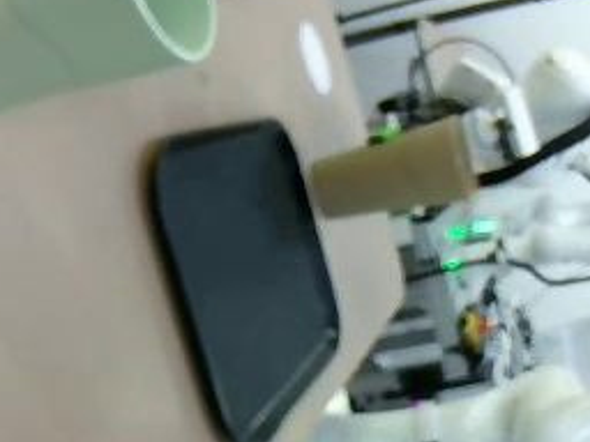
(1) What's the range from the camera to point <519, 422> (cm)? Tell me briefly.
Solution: Around 110.4 cm.
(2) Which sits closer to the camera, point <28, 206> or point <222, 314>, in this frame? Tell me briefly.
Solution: Point <28, 206>.
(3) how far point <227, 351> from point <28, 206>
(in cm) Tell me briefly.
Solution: Just about 24.9 cm.
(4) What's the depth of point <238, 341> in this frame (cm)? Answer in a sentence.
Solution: It's roughly 70.0 cm from the lens.
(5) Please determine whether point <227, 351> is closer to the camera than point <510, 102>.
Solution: yes
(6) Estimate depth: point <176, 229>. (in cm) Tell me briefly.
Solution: Somewhere near 64.4 cm.
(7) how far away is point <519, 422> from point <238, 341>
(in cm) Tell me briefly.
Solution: About 56.6 cm apart.
